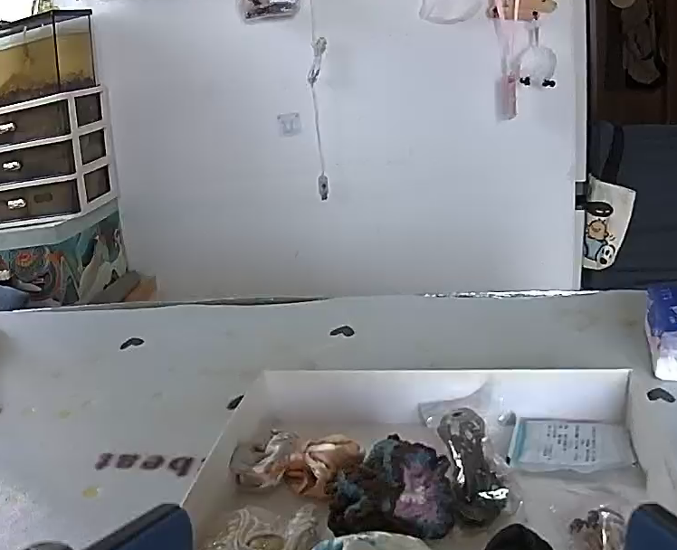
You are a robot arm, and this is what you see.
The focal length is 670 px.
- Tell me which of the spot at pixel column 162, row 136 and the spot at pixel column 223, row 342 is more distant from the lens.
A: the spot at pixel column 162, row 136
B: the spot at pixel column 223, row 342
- A
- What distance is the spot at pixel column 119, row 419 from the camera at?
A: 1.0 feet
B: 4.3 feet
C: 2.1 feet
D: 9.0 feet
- C
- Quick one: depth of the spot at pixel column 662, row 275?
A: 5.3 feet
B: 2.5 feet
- A
